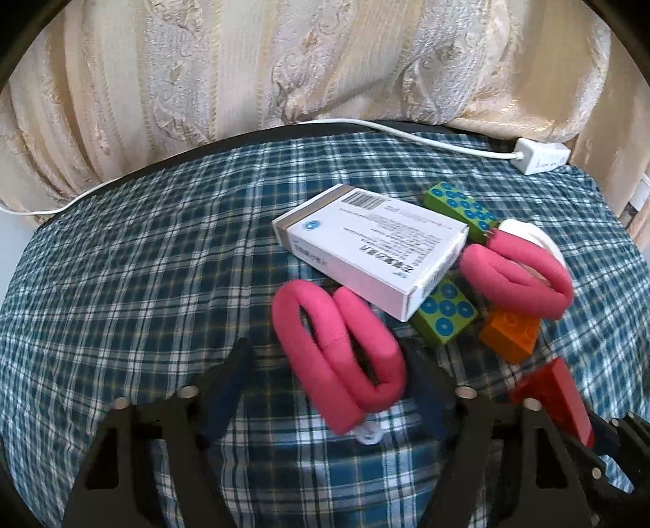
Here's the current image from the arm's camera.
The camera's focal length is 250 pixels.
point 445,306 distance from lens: 12 centimeters
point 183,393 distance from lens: 7 centimeters
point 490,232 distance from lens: 13 centimeters
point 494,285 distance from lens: 11 centimeters
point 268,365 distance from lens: 12 centimeters
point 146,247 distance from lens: 18 centimeters
